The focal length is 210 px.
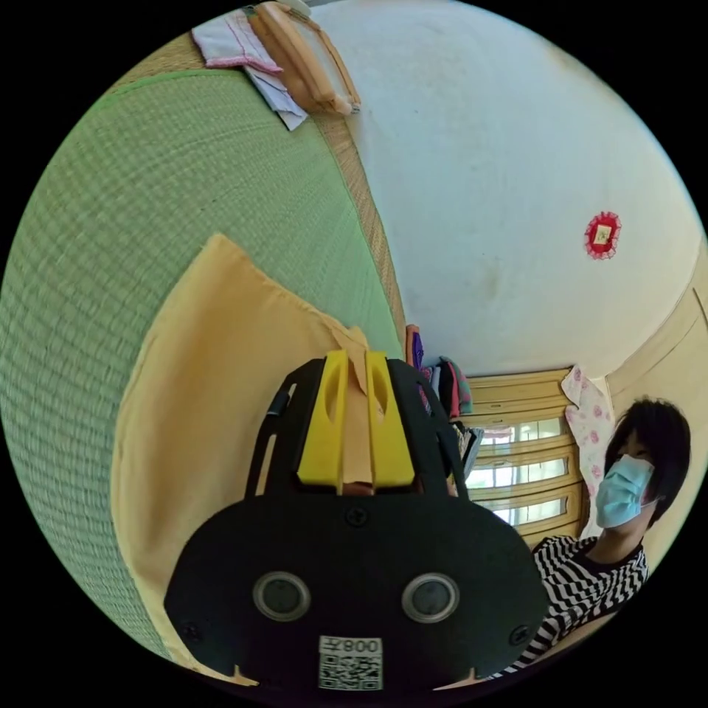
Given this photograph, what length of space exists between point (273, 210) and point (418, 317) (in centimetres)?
136.4

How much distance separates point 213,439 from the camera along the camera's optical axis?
12.4cm

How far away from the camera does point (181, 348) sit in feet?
0.35

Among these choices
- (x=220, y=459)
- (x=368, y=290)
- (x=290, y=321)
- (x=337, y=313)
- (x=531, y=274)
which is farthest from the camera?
(x=531, y=274)

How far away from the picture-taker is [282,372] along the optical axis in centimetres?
20.3

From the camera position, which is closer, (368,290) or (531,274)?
(368,290)

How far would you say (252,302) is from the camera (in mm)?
169

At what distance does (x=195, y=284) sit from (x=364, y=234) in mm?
570

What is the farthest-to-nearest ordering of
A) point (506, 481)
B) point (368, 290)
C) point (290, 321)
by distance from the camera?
point (506, 481)
point (368, 290)
point (290, 321)

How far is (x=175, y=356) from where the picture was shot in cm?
10.3

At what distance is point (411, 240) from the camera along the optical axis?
2.904 ft

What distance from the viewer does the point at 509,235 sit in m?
0.73

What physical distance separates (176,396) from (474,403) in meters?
2.59

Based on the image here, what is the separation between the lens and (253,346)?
6.68 inches

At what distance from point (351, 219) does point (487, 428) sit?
2.43 m

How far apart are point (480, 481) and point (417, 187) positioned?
2672mm

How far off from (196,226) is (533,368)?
2.96 m

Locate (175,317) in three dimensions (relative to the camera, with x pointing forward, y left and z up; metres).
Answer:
(0.103, 0.116, 0.028)

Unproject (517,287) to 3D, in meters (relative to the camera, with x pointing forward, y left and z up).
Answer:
(1.015, -1.010, 0.455)

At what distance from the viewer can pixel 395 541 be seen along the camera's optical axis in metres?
0.04

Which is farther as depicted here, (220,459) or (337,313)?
(337,313)

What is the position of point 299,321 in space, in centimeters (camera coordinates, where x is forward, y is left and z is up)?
(23.4, 6.4, 4.6)

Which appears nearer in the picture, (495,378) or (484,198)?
(484,198)
